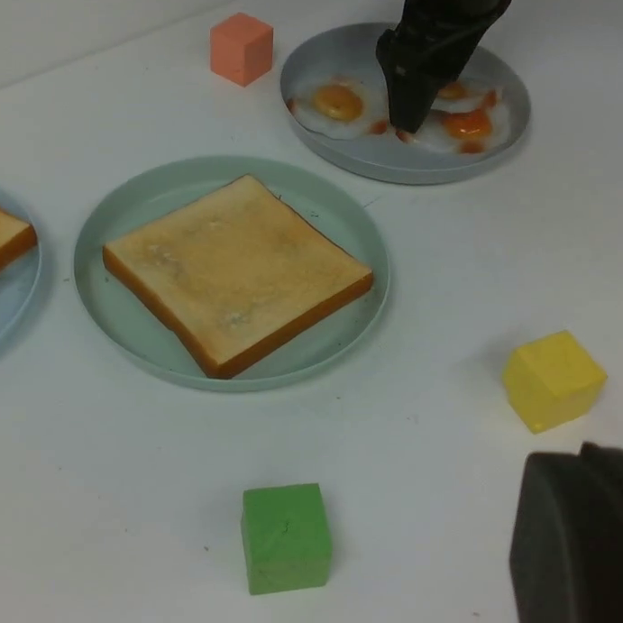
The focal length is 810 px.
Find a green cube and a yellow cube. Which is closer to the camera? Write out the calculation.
Green cube: at (285, 537), depth ≈ 34.1 cm
Yellow cube: at (552, 380), depth ≈ 41.0 cm
Comparison: 34.1 < 41.0
Closer: green cube
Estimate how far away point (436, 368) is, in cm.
45.3
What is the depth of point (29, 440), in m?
0.405
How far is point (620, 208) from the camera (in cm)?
55.7
